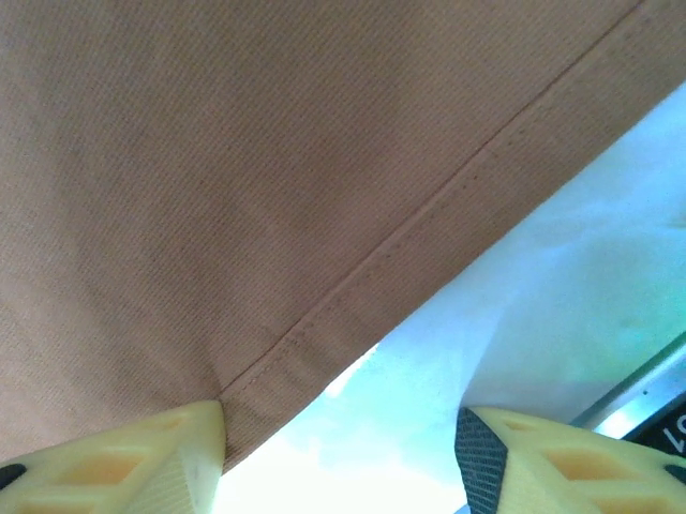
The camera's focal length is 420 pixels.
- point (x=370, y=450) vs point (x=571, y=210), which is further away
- point (x=370, y=450)
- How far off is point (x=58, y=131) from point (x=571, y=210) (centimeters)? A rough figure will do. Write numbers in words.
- eight centimetres
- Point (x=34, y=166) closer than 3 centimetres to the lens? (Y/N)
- N
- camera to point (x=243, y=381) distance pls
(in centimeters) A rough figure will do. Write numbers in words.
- nine centimetres
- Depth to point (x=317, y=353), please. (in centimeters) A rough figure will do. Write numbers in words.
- eight centimetres
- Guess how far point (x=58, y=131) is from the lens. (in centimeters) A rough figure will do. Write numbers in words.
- seven centimetres
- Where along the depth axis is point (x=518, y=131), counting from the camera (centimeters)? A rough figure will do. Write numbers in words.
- six centimetres
